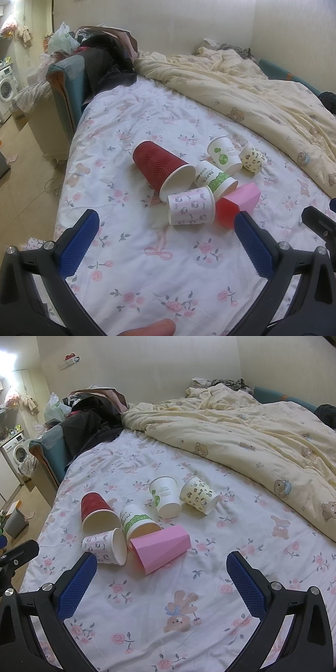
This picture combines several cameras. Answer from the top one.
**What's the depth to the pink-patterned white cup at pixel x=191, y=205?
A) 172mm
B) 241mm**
B

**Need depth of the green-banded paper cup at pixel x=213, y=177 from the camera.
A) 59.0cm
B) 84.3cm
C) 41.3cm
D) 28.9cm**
D

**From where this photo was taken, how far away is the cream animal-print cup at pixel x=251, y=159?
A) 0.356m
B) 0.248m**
A

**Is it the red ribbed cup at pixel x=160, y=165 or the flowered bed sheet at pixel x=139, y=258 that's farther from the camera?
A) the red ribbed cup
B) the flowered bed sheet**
A

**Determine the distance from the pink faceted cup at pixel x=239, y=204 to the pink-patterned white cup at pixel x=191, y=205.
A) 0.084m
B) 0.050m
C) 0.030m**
A

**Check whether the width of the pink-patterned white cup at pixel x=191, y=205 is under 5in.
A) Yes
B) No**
A

